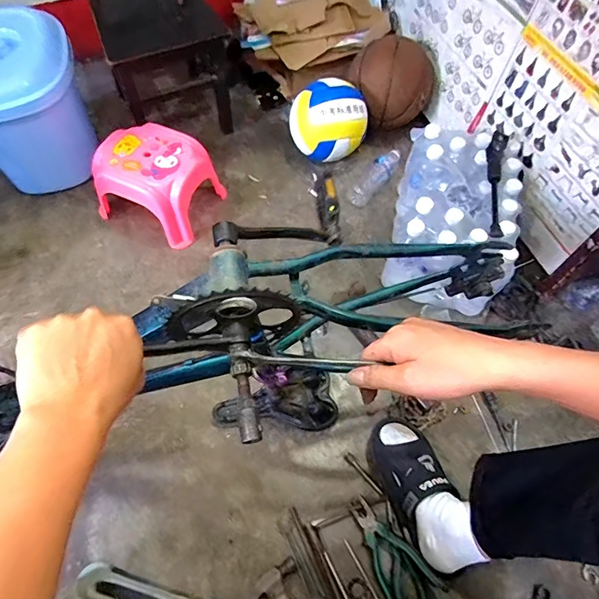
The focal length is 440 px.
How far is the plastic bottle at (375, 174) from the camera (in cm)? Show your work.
Endpoints: (397, 149), (353, 205)
Physical size ≈ 19.3 cm
Apparent size = √((397 − 353)² + (205 − 149)²) = 71 px
Distance = focal length × physical size / apparent size = 440 × 19.3 / 71 = 119.6 cm
